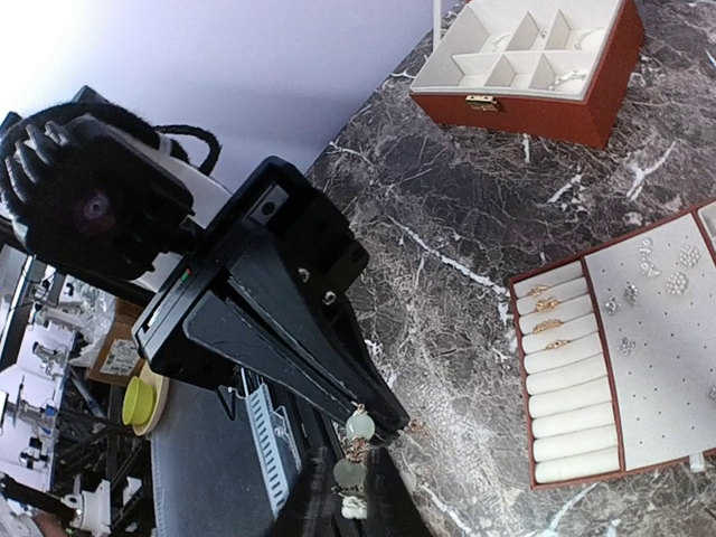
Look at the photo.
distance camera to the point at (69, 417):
102.4 inches.
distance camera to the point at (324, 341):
4.6 inches.
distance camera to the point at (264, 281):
4.9 inches.
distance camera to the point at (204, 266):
5.4 inches.
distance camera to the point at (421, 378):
12.7 inches.
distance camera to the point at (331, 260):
6.8 inches.
